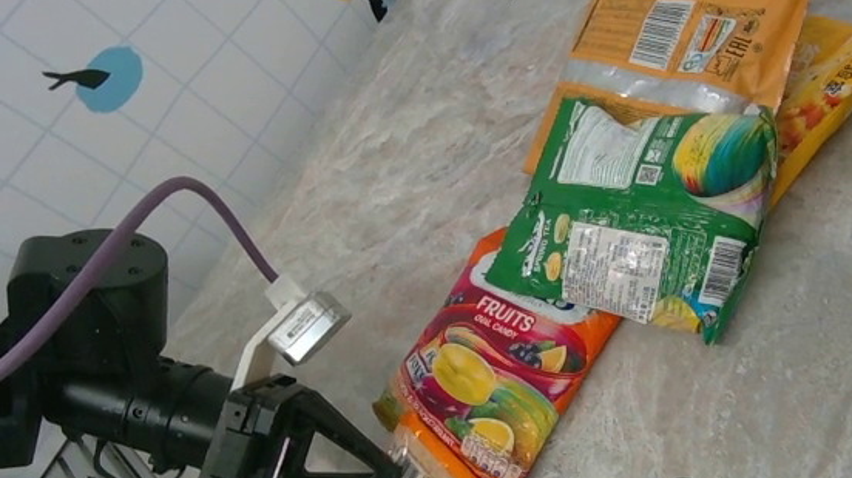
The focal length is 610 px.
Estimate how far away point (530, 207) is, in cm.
40.3
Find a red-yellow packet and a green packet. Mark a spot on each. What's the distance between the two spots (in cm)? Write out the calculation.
Red-yellow packet: at (841, 59), depth ≈ 33.8 cm
Green packet: at (636, 225), depth ≈ 33.6 cm
Difference across the image ≈ 15.1 cm
Depth difference = 33.8 - 33.6 = 0.2 cm
Total distance = sqrt(difference across the image^2 + depth difference^2) = sqrt(15.1^2 + 0.2^2) = 15.1 cm
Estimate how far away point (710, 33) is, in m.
0.362
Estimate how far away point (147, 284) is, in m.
0.315
